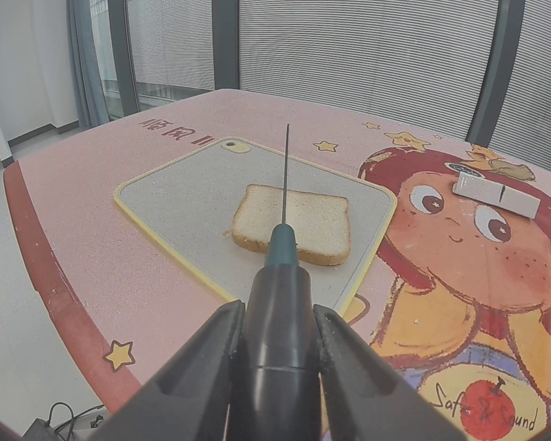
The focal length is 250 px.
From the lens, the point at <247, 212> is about 21.2 centimetres away.
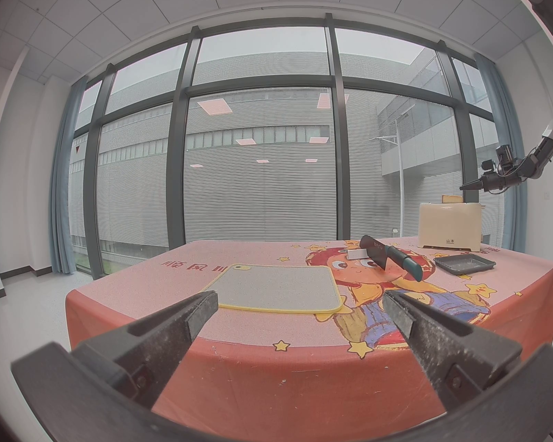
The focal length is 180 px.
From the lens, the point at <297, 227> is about 152.7 centimetres away.
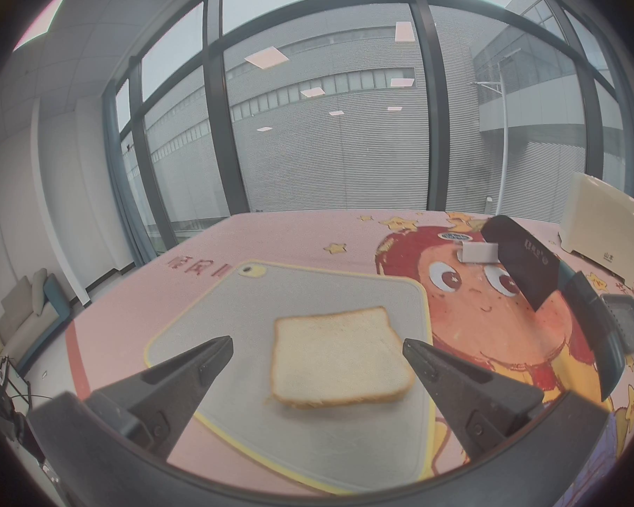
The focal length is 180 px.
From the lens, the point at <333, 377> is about 10.7 centimetres away.
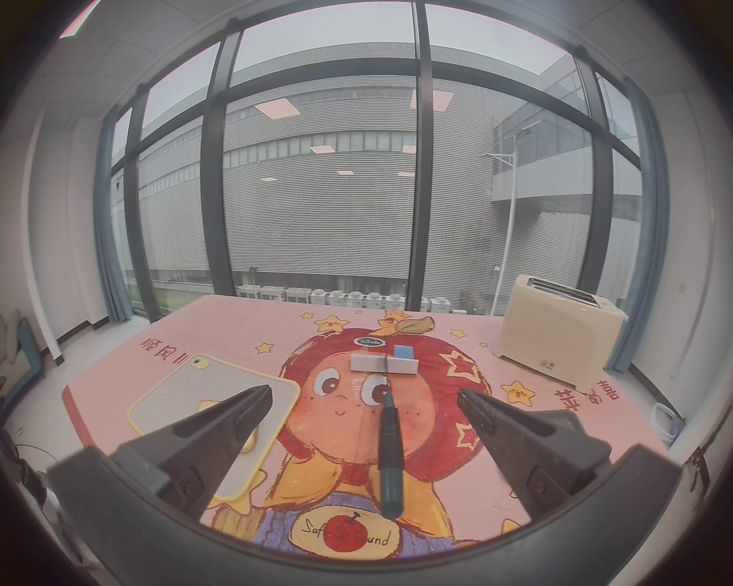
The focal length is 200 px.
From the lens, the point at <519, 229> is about 106.7 centimetres away.
